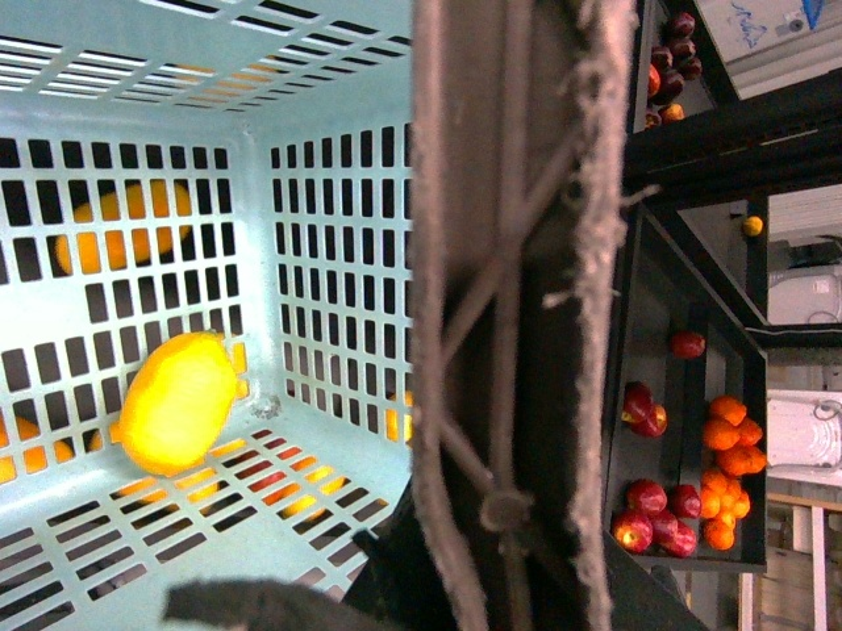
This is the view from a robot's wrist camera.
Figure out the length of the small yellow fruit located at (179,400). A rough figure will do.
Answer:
about 84 mm
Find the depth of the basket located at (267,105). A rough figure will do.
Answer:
about 284 mm
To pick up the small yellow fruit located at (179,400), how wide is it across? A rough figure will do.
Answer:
about 55 mm
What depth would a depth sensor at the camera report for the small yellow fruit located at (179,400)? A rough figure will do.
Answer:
about 288 mm
